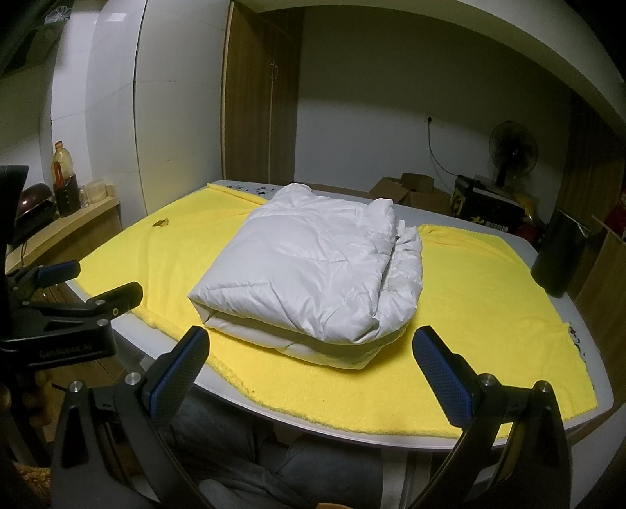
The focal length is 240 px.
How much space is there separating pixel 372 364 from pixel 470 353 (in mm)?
161

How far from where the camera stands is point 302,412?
0.730 feet

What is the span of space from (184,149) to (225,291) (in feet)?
2.512

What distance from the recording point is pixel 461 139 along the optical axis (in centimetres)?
147.3

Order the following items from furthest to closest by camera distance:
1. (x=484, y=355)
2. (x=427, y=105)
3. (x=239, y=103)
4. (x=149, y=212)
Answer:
(x=427, y=105)
(x=239, y=103)
(x=149, y=212)
(x=484, y=355)

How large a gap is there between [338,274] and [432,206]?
1463 mm

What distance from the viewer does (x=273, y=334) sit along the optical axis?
26.7 centimetres

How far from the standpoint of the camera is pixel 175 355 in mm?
81

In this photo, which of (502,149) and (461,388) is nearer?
(461,388)

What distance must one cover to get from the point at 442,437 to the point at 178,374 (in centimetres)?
27.7

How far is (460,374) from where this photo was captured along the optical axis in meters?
0.067

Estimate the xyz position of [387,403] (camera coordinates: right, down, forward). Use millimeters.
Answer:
(90, 168, 230)

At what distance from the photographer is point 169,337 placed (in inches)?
11.48

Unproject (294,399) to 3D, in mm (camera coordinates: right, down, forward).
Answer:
(-17, 159, 235)

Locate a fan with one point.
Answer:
(513, 150)

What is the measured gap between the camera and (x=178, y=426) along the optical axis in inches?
11.87

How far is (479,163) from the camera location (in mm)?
1514

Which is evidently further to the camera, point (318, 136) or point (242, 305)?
point (318, 136)
